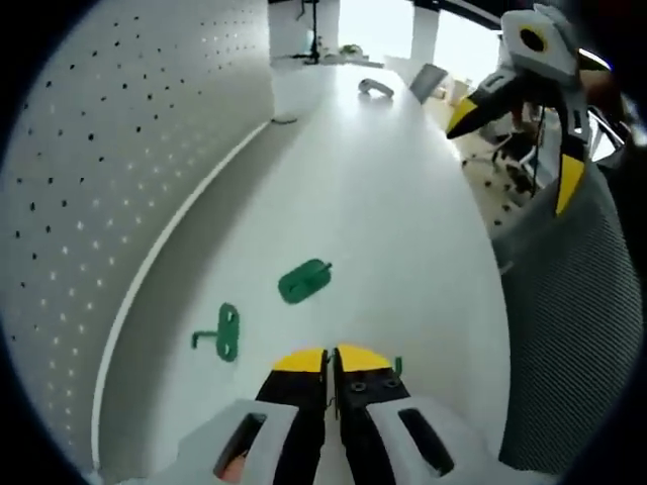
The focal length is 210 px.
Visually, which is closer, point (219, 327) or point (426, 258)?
point (219, 327)

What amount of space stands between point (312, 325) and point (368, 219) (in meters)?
0.123

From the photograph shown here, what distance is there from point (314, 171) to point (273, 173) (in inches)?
2.20

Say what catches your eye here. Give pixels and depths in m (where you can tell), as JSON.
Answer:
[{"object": "white tabletop", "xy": [404, 202], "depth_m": 0.239}, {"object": "green hook assembly", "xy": [222, 333], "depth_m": 0.132}, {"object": "green mounting plate", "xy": [303, 281], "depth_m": 0.168}, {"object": "white perforated pegboard", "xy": [111, 152]}]

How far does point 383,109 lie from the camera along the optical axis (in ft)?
1.523

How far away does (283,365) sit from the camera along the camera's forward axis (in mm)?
85

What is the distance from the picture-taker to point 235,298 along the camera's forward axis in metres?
0.167

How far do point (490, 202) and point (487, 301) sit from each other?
187.4 cm

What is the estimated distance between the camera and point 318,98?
514mm

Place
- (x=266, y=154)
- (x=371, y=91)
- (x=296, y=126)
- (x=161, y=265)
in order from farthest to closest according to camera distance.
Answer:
(x=371, y=91) → (x=296, y=126) → (x=266, y=154) → (x=161, y=265)

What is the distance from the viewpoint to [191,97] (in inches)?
6.89

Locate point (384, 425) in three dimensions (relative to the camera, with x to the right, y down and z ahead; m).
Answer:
(0.016, 0.049, 0.042)

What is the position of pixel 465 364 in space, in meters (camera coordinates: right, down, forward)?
(0.116, 0.097, 0.131)

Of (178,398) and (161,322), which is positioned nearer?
(178,398)

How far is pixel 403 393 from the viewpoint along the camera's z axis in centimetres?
5.9

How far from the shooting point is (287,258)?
19.2cm

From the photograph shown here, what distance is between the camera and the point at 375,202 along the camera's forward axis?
23.8cm

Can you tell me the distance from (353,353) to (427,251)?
0.469 ft
